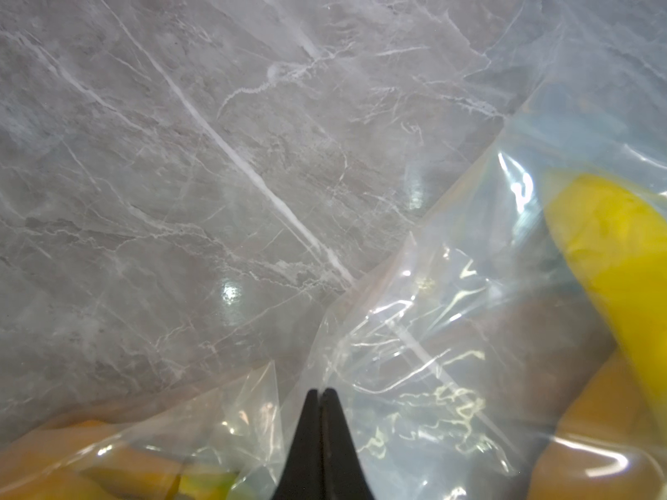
Question: What's the front-to-back distance from pixel 318,465 to pixel 120,222, relative to the camera?
Answer: approx. 8.4 cm

Question: Range to pixel 46,284?
Answer: approx. 14.6 cm

Question: whats closer to the camera pixel 69,97 or pixel 371,433
Answer: pixel 371,433

Question: From this vantage point, how far off is pixel 100,221?
Answer: approx. 14.9 cm

Question: Let me check the distance from pixel 284,289 to pixel 69,97.
Answer: approx. 16.4 cm

Question: What depth does the camera see pixel 284,289 at?
Answer: approx. 14.3 cm

Question: how far apart pixel 46,284 and pixel 318,465
Answer: approx. 17.5 cm

